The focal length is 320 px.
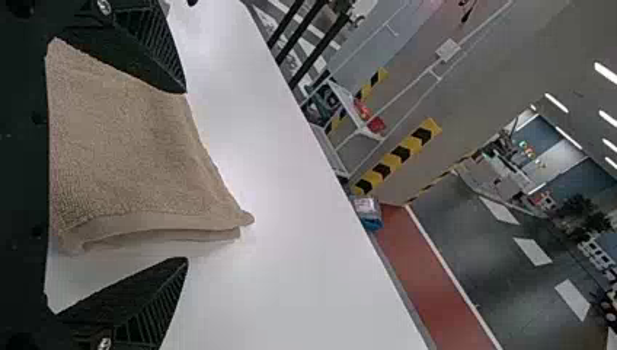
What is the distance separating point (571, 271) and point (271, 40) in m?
8.643

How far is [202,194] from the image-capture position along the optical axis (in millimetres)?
284

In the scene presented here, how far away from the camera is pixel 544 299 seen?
423.6 cm

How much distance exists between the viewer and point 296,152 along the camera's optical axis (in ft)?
1.712

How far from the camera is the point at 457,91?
2.014 metres

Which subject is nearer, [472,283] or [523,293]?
[472,283]

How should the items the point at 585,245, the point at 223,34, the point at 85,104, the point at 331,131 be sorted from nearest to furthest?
the point at 85,104
the point at 223,34
the point at 331,131
the point at 585,245

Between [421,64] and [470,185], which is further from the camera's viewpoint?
[470,185]

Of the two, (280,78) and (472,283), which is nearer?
(280,78)

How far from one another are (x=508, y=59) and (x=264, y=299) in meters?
2.099

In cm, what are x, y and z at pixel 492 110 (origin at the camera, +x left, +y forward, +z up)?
(-126.2, 221.0, 44.7)

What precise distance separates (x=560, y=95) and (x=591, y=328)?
16.268 feet

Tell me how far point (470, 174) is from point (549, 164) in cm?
439.9

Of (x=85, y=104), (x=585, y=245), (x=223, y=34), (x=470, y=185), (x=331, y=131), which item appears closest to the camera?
(x=85, y=104)

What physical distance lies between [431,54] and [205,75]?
2061mm

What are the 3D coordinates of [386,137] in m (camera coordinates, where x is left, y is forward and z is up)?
(-0.523, 2.264, 0.256)

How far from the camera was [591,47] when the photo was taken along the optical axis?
2.058 meters

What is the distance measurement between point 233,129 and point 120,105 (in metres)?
0.167

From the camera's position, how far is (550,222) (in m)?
10.170

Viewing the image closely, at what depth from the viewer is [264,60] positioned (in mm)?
711

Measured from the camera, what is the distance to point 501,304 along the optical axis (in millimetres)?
3088

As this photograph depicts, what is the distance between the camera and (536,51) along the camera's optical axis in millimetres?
1874

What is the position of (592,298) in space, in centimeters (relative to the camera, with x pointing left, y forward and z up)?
(-609.7, 683.9, -271.2)
